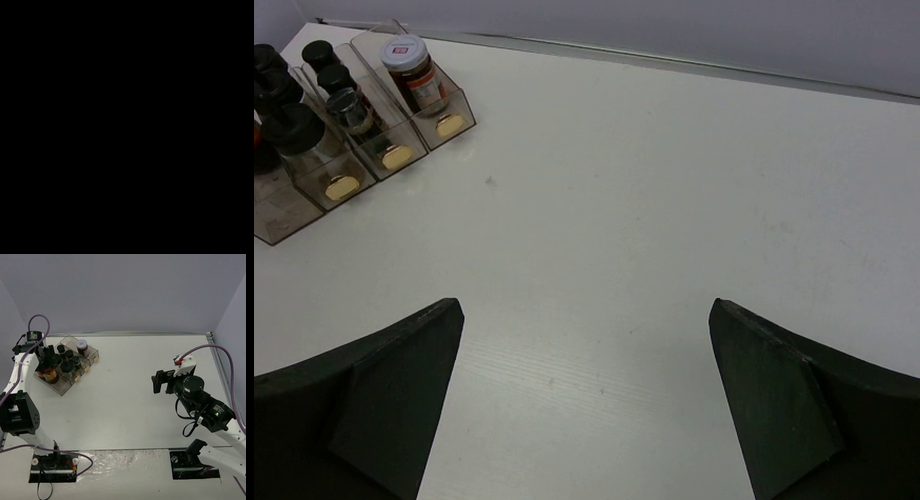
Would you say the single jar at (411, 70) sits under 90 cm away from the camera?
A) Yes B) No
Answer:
A
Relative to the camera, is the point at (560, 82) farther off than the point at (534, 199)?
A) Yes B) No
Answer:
A
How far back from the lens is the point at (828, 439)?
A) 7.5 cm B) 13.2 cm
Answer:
A
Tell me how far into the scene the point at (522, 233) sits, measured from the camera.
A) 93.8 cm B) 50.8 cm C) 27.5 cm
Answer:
B
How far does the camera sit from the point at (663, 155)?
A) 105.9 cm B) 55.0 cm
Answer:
B
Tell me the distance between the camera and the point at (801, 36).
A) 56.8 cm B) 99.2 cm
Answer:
A
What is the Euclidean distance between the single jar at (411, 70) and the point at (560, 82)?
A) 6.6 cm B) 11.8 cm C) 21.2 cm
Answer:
C
